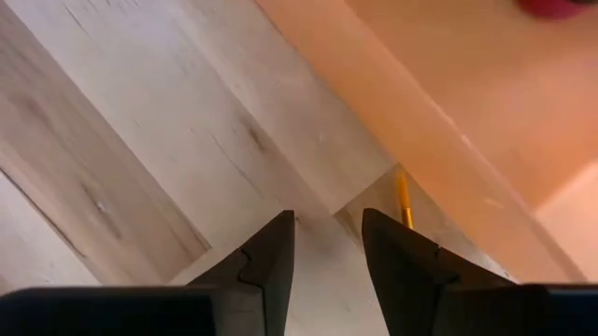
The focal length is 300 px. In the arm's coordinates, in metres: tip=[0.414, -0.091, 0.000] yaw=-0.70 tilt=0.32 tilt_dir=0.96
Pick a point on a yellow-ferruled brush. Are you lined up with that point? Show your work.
Yellow-ferruled brush: pixel (402, 181)
Spot straight below the gripper: (333, 215)
Gap right in the image: about 0.026 m
Gap up in the image: about 0.013 m
Image right, in the arm's axes = (cos(yaw), sin(yaw)) = (cos(-0.70), sin(-0.70)) = (0.765, -0.644)
Image up, in the arm's axes = (-sin(yaw), cos(yaw)) = (0.644, 0.765)
Move = gap right * image right + gap up * image up = 0.026 * (0.765, -0.644) + 0.013 * (0.644, 0.765) = (0.028, -0.007) m
Goal = tip + move = (0.414, -0.091) + (0.028, -0.007) = (0.442, -0.098) m
Distance to move = sqrt(0.028^2 + (-0.007)^2) = 0.029 m
Lined up (within 0.02 m)? 0.029 >= 0.02, so no
